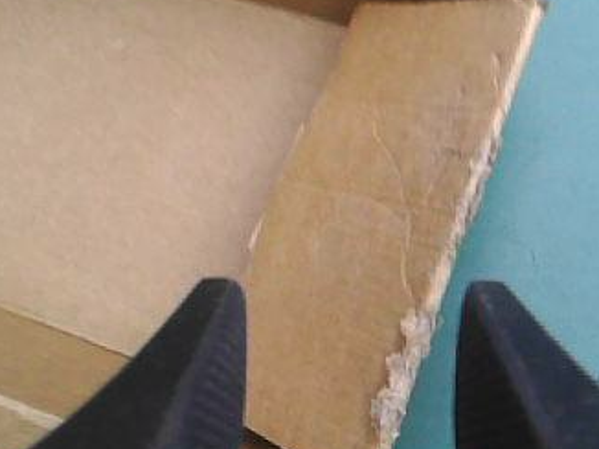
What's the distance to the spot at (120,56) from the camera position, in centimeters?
42.2
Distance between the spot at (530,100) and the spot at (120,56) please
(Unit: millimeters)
192
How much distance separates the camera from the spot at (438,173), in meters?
0.293
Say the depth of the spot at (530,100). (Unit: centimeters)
41.4
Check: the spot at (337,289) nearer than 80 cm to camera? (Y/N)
Y.
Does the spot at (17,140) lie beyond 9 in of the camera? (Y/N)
Y.
